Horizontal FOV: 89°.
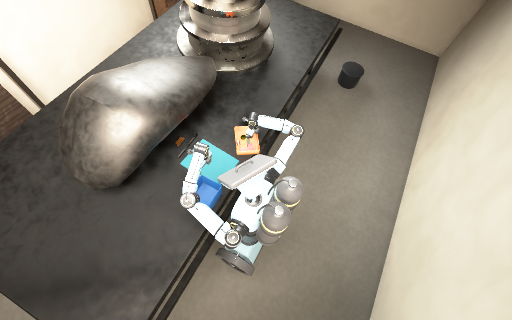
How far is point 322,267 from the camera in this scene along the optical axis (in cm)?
245.3

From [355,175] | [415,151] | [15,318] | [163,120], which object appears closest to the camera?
[163,120]

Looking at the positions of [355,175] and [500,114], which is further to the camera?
[355,175]

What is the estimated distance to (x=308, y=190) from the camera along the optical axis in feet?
9.266

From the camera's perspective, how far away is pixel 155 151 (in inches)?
79.98

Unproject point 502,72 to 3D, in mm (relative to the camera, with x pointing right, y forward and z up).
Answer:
(2051, 2174, 728)

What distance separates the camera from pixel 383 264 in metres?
2.509

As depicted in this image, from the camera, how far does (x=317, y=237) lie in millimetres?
2586

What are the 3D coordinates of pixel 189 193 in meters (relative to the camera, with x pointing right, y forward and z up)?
(-0.368, 1.445, -0.185)

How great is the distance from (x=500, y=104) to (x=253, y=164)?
6.657 feet

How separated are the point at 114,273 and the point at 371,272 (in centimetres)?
217.0

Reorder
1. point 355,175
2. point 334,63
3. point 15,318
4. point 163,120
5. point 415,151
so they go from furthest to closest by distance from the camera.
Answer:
1. point 334,63
2. point 415,151
3. point 355,175
4. point 15,318
5. point 163,120

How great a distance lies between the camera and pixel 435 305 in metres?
1.619

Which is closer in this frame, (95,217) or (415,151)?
(95,217)

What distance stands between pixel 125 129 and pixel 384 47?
4110 millimetres

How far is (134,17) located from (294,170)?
2.919 meters

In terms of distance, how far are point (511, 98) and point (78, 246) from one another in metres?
3.151

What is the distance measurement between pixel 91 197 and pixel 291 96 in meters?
1.808

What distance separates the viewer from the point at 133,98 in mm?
1602

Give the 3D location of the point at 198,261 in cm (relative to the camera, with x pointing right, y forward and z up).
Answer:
(-38.6, 175.5, -68.2)

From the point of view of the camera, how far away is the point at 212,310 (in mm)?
2218

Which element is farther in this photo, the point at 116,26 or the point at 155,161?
the point at 116,26

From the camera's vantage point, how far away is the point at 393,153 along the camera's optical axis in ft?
10.317
